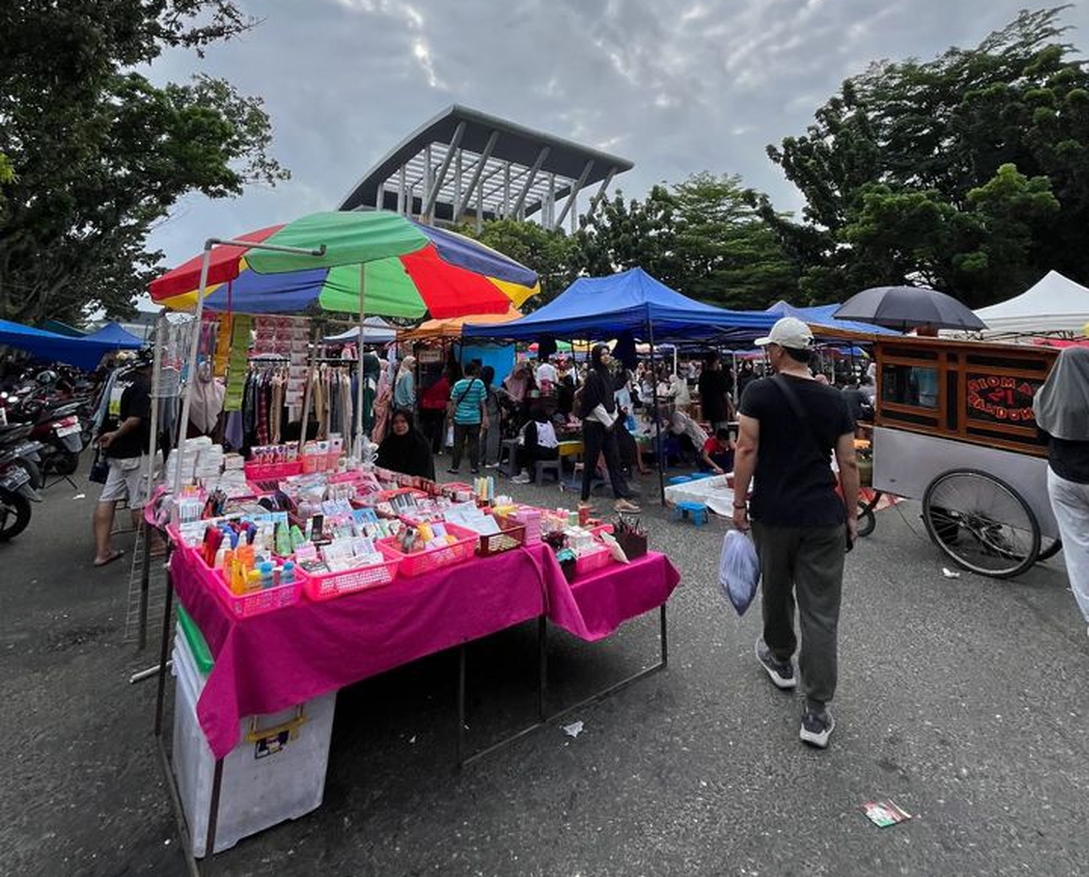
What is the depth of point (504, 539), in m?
2.564
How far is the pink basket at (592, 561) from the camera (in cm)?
289.1
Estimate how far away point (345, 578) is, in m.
2.131
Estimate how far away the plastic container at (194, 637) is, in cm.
221.9
